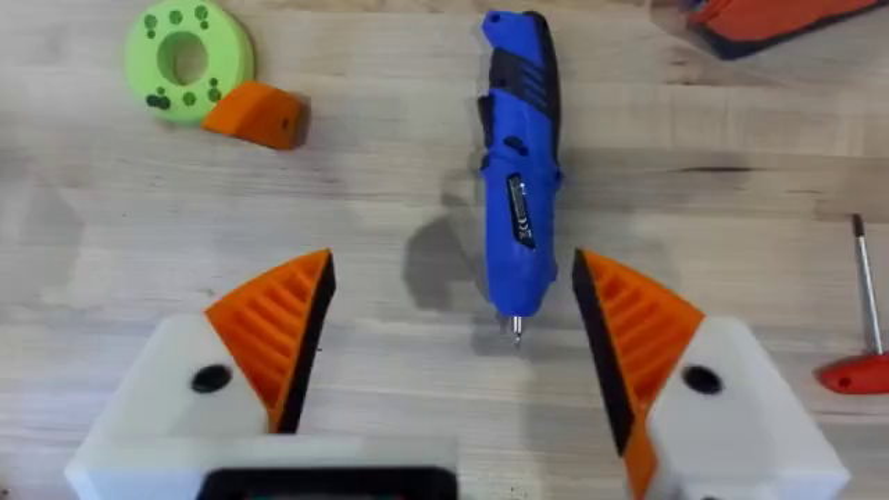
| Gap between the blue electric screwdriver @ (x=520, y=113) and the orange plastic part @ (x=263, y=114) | 12.6 centimetres |
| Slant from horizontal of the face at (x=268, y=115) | 87° |
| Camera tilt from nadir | 7° |
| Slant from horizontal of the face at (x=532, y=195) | 18° |
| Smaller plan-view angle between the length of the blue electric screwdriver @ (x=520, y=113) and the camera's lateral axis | 89° |
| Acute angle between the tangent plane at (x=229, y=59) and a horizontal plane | 0° |
